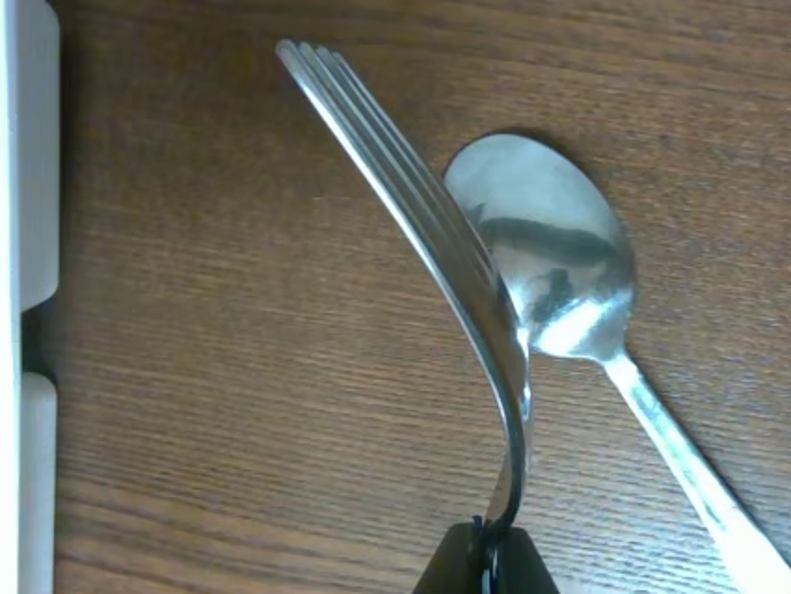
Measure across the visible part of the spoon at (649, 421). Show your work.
Real span: about 15.4 cm
Edges: (495, 135), (742, 592)
Span in pixels = sqrt((742 - 495)^2 + (592 - 135)^2) = 519 px
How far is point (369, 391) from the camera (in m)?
0.180
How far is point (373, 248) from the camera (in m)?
0.174
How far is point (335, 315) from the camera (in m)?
0.177
